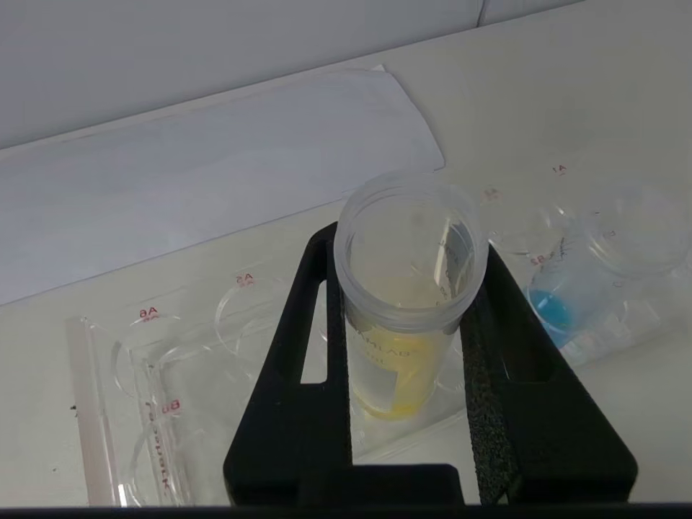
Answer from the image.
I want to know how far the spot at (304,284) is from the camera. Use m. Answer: 0.104 meters
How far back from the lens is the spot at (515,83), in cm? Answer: 33.4 centimeters
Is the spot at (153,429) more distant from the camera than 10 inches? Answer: no
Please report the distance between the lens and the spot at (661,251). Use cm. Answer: 26.2 centimeters
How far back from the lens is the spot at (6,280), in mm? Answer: 253 millimeters
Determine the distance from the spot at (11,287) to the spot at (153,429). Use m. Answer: 0.114 meters
